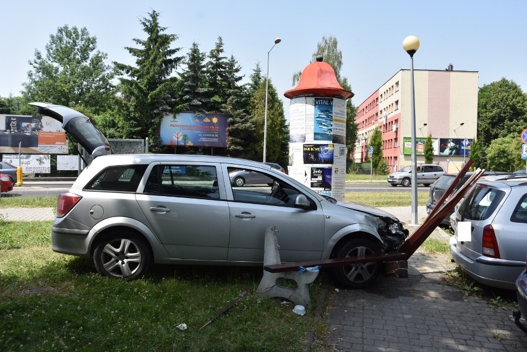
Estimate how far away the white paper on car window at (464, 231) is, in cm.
515.6
